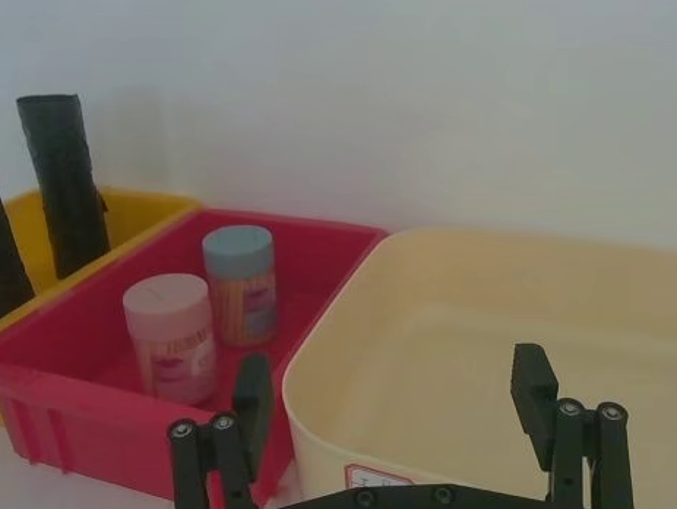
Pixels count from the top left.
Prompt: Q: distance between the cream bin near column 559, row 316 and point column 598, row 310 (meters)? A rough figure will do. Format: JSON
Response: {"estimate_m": 0.03}

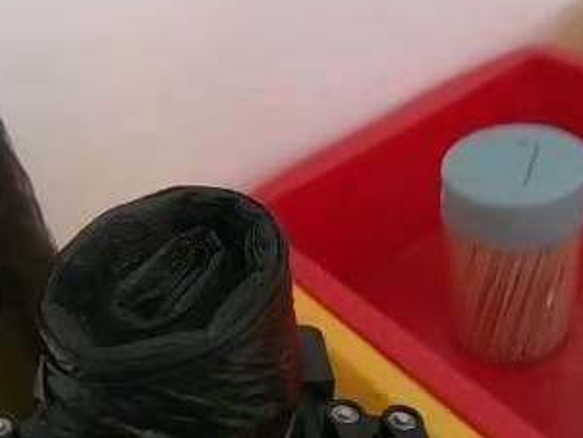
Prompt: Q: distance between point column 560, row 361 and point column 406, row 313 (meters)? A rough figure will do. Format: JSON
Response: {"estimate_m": 0.07}

